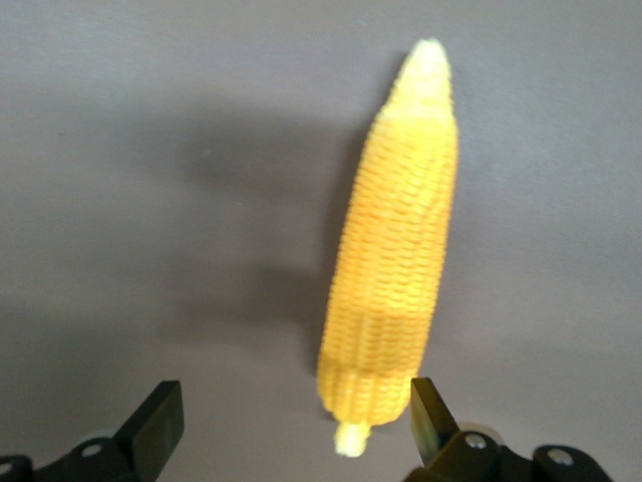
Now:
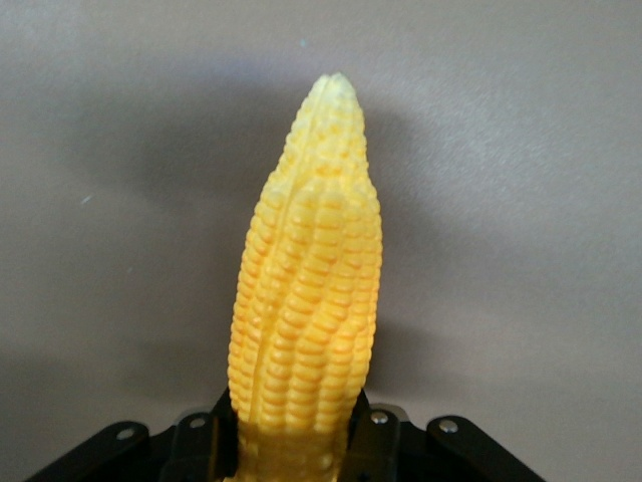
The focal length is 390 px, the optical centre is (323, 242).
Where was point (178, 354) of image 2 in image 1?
[280, 266]
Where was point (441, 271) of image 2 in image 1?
[476, 182]
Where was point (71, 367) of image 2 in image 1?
[199, 283]
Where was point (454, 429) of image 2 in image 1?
on the gripper
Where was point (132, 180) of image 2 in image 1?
[244, 134]
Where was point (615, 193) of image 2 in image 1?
[601, 110]
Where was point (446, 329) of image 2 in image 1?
[483, 227]
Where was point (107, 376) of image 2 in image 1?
[227, 288]
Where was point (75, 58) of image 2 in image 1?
[202, 49]
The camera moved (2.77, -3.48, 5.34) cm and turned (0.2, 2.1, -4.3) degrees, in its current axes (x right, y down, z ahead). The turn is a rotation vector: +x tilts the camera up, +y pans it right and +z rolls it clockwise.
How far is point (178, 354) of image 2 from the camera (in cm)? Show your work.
Same point in image 1: (280, 266)
Lens distortion: small
With the camera's turn undone = (280, 266) rotated by (-0.2, -2.1, 4.3) degrees = (264, 264)
Shift in y = 264 - 354 = -90 px
Pixels from centre = 264 - 242 = 22 px
Depth = (focal length * move down - pixels from centre * move ahead) / shift = (390 * (-3.48) - 22 * 5.34) / (-90) = (-1357.2 - 117.48) / (-90) = -1474.68 / (-90) = 16.4 cm
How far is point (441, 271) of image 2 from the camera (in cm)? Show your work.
Same point in image 1: (476, 182)
Lens distortion: small
With the camera's turn undone = (476, 182) rotated by (-0.2, -2.1, 4.3) degrees = (464, 195)
Shift in y = 195 - 271 = -76 px
Pixels from centre = 195 - 242 = -47 px
Depth = (focal length * move down - pixels from centre * move ahead) / shift = (390 * (-3.48) - (-47) * 5.34) / (-76) = (-1357.2 - (-250.98)) / (-76) = -1106.22 / (-76) = 14.6 cm
